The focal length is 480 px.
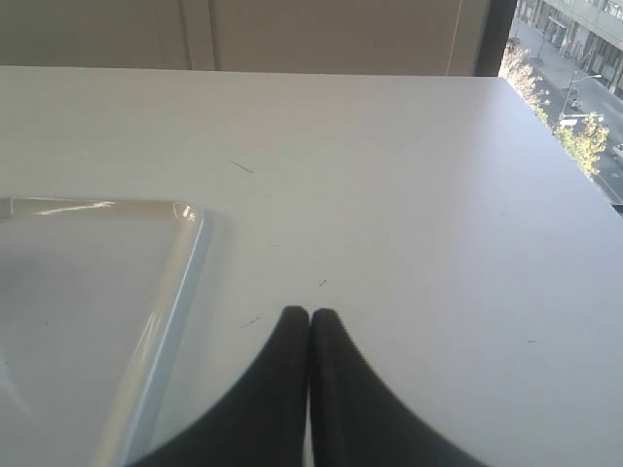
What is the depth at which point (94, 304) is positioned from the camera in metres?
0.33

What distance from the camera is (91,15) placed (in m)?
1.02

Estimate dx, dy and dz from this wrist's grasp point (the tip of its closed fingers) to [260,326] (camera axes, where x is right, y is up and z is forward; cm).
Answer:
(-3.3, -4.3, 19.7)

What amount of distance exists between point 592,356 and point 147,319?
0.927 ft

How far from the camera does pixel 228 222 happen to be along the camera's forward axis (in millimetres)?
411

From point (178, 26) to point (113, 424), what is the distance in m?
0.95

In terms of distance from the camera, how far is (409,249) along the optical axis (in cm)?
38.2

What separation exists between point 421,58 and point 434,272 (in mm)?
814

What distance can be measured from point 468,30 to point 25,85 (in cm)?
83.4

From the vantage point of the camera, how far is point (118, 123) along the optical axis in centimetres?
56.4

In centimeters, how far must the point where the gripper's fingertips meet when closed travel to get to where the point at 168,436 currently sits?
17.7

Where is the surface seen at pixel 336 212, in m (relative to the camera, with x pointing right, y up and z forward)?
(0.023, 0.001, 0.424)

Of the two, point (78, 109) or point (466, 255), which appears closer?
point (466, 255)

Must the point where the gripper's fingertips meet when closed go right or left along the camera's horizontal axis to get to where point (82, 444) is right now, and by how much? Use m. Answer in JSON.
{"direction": "left", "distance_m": 0.118}

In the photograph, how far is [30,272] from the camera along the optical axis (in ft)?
1.17

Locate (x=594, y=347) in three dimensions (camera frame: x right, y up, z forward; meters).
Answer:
(0.178, -0.084, 0.304)

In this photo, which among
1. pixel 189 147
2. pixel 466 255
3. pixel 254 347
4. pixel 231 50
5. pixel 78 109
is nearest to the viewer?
pixel 254 347

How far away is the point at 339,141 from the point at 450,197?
0.14 meters

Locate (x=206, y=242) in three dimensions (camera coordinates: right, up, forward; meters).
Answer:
(-0.083, -0.023, 0.386)

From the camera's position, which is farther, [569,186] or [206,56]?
[206,56]

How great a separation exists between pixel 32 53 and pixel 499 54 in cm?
103.3

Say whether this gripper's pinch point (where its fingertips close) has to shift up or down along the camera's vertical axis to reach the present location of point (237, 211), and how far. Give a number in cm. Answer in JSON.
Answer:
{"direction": "up", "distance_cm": 3.4}

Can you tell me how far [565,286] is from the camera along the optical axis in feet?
1.14

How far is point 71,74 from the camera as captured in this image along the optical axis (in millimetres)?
686

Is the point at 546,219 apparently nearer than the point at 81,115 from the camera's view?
Yes

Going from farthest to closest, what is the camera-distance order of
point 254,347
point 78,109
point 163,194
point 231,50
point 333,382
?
1. point 231,50
2. point 78,109
3. point 163,194
4. point 254,347
5. point 333,382

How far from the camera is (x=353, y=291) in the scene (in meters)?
0.34
